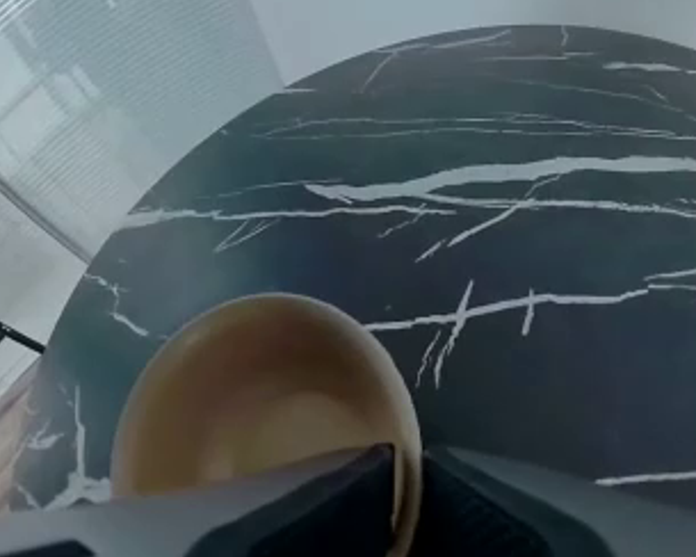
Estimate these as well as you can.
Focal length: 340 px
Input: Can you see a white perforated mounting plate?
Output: No.
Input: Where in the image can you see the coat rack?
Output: No coat rack visible.
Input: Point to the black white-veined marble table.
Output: x=651, y=263
